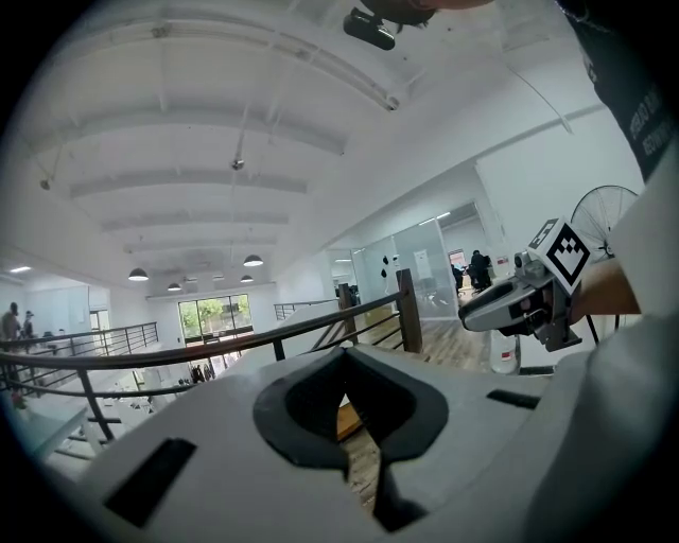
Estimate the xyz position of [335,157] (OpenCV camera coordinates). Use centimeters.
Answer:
(-10.6, -231.0, 288.6)

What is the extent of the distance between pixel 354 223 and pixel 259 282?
5.712 metres

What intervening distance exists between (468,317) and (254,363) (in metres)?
2.426

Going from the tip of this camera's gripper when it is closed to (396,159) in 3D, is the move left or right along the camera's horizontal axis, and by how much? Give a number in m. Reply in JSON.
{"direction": "right", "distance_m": 0.757}

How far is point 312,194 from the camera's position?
146.42 inches

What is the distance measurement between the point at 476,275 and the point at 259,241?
7879 millimetres

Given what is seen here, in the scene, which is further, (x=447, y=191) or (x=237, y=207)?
(x=237, y=207)

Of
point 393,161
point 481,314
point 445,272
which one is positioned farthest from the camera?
point 445,272

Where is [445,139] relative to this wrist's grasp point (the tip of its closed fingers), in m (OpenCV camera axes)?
(1.181, -1.552, 1.224)

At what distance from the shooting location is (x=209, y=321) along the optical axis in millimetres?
5548

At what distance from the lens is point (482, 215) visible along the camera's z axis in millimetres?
2580

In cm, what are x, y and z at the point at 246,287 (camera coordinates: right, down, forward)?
(-406.8, 77.1, 632.3)

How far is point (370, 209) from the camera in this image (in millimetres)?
2373

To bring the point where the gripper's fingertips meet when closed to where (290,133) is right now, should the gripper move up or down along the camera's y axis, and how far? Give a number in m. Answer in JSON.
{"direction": "up", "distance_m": 2.245}

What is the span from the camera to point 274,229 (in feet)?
17.668

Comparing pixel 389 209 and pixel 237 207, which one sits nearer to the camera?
pixel 389 209

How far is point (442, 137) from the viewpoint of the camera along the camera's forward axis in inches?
52.94

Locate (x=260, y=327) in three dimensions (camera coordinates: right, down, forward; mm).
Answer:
(-3554, 2527, 6436)

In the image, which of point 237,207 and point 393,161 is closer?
point 393,161

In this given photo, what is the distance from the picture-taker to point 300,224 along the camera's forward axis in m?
4.369

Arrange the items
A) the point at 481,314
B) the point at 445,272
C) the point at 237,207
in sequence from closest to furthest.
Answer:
the point at 481,314
the point at 445,272
the point at 237,207

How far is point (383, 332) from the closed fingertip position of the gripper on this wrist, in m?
4.152

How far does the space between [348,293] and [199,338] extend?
276.89 inches

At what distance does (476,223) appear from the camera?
5279 millimetres

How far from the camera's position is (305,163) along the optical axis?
9.893 feet

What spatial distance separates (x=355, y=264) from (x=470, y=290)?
500.7cm

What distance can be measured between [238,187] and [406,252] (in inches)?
177.91
